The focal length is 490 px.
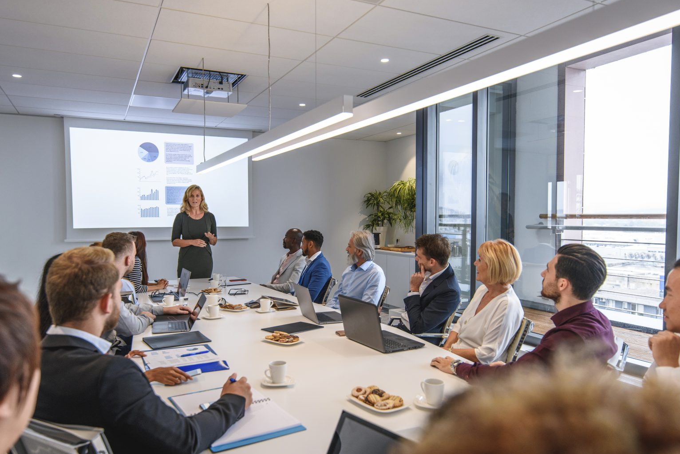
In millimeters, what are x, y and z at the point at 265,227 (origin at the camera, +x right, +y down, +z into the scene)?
(-1261, 4, 8247)

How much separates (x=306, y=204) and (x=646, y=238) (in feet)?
18.5

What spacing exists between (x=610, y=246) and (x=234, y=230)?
554 cm

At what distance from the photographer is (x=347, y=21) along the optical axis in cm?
363

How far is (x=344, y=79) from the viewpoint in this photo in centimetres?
509

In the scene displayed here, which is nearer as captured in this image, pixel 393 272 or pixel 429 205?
pixel 429 205

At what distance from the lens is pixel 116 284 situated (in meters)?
1.57

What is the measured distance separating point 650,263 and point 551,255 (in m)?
0.78

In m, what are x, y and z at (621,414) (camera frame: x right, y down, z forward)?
(0.19, 0.13, 0.33)

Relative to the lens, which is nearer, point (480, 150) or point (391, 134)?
point (480, 150)

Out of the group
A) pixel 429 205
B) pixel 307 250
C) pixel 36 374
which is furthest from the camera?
pixel 429 205

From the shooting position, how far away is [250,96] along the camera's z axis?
5.71m

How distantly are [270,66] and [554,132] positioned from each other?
265 centimetres

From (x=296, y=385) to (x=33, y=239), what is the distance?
630cm

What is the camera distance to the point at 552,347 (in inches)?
78.9

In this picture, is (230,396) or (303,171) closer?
(230,396)

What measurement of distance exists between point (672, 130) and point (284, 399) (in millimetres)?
3261

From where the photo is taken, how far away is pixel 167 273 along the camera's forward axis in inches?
296

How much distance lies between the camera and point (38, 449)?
123 centimetres

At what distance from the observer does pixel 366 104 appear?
8.68 ft

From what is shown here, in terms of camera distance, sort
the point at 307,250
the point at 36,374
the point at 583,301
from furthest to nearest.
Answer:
the point at 307,250 > the point at 583,301 > the point at 36,374

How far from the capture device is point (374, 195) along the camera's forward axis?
883cm

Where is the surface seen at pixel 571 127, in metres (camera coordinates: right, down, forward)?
(2.02, -0.86, 4.33)
